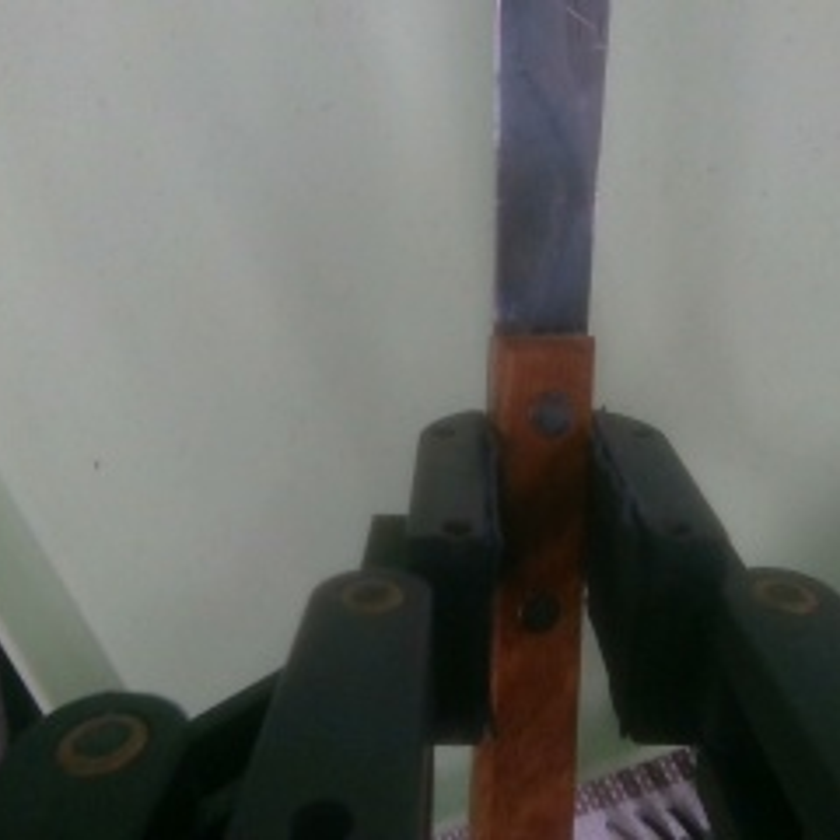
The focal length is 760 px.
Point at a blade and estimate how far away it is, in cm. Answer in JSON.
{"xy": [533, 302], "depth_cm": 8.5}
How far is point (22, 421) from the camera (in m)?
0.153
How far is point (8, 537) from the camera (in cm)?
15.3
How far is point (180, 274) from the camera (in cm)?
14.3
